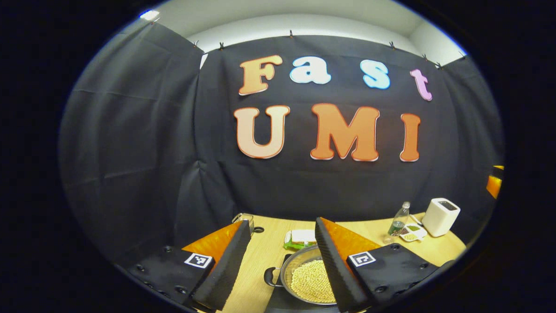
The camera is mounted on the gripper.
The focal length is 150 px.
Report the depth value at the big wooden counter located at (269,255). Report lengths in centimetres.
42.0 cm.
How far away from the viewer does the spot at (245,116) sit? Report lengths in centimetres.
70.4 cm.
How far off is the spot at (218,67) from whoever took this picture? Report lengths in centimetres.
74.2 cm.
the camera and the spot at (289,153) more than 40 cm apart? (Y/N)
Y.
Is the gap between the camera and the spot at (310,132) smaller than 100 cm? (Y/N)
Y.
